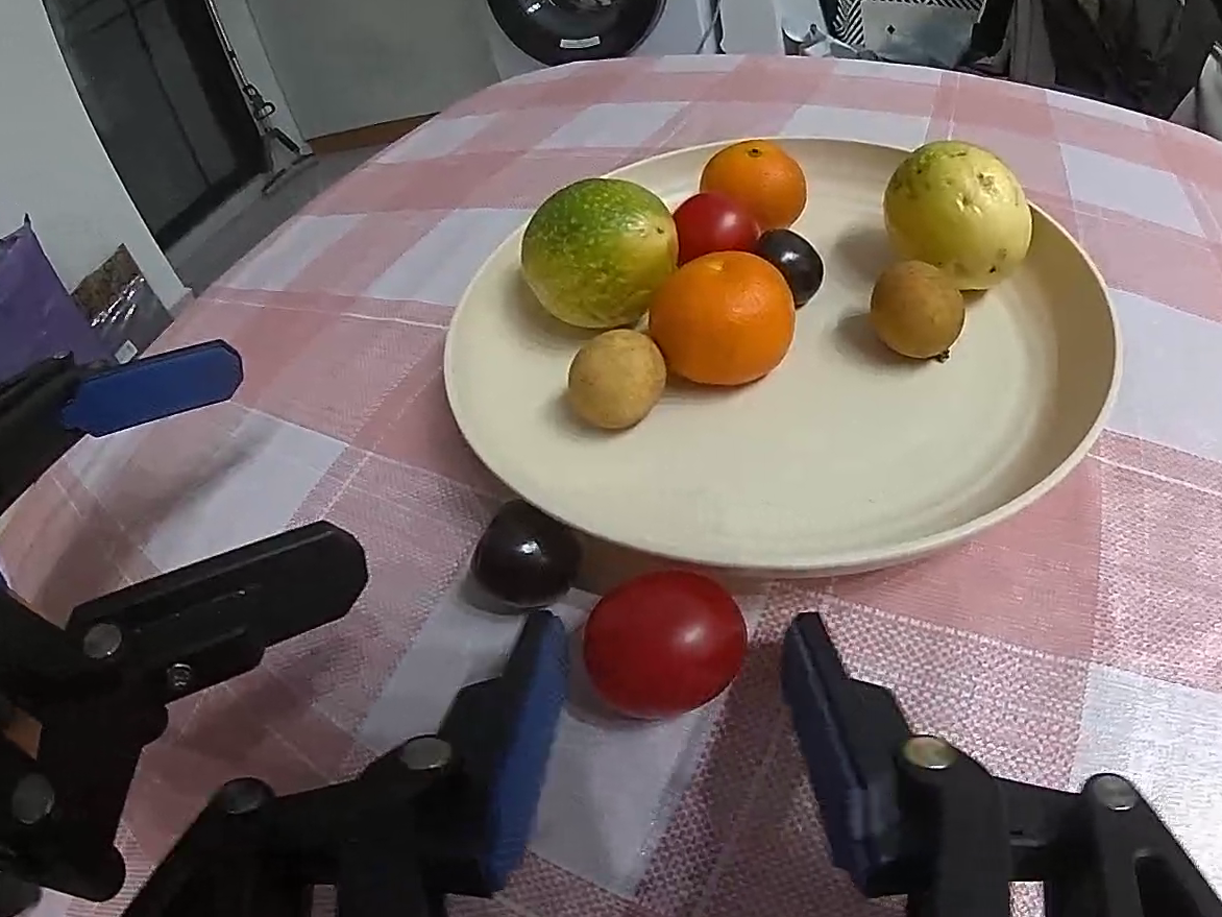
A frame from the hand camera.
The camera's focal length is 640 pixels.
what depth is the red tomato at
Reply in plain English. -> Approximately 0.115 metres.
What's the actual width across the red tomato? Reply in plain English. -> About 0.033 metres across.
How far is the yellow guava at column 957, row 215 away from the cream plate at column 903, row 486? Reply in plain English. -> 0.083 metres or so.
The cream plate is how far from the camera? Reply in plain English. -> About 0.152 metres from the camera.
How far off is the dark plum at column 524, row 556 from the red tomato at column 665, row 655? Reply in plain English. -> It's about 0.040 metres.
